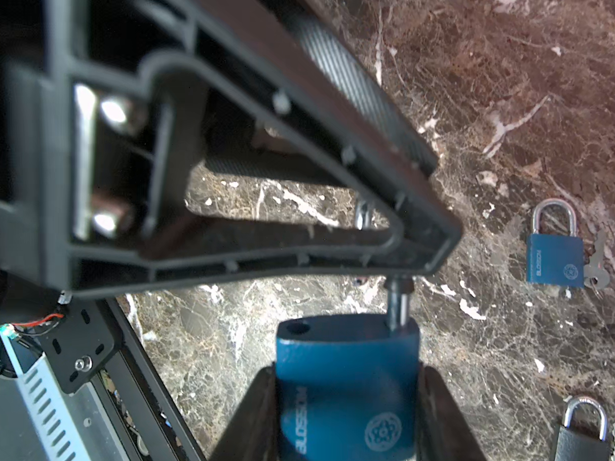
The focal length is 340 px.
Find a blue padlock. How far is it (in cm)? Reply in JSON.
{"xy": [554, 253], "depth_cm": 25.4}
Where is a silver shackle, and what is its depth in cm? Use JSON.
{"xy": [544, 204], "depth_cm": 26.6}
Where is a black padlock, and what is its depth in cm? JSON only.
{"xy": [581, 460], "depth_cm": 22.8}
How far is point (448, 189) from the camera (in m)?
0.293
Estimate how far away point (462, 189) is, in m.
0.291
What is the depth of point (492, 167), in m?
0.289
